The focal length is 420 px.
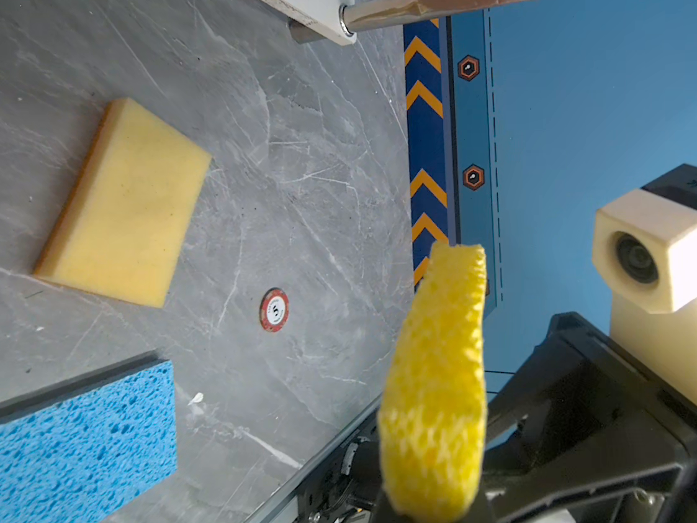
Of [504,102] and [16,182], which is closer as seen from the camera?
[16,182]

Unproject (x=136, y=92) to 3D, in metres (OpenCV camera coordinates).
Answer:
(-0.147, -0.115, 0.325)

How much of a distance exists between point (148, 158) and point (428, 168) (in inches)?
22.90

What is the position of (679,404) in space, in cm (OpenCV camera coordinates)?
(12.9, 5.3, 14.6)

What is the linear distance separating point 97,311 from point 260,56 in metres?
0.26

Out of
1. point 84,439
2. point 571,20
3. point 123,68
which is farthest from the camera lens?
point 571,20

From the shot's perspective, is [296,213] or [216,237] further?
[296,213]

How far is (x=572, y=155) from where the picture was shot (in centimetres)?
66.5

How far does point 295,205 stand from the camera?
47.6 centimetres

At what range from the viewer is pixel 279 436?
1.522 ft

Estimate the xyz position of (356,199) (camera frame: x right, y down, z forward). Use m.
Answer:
(0.015, -0.084, 0.587)

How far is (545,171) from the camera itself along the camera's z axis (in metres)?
0.69

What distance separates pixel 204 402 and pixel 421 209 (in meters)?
0.55

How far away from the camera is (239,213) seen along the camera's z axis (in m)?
0.41

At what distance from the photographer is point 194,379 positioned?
37.5cm

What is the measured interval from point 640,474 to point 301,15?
40.0 centimetres

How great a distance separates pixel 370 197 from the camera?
2.042 ft

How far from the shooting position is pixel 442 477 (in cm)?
6.9

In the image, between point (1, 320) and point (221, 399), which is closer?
point (1, 320)

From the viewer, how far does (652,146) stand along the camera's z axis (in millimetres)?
595

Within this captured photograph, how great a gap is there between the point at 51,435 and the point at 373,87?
0.53m

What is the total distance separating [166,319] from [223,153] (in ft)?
0.45

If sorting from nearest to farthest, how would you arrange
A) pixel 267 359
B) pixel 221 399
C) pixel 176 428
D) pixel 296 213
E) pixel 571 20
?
pixel 176 428 → pixel 221 399 → pixel 267 359 → pixel 296 213 → pixel 571 20
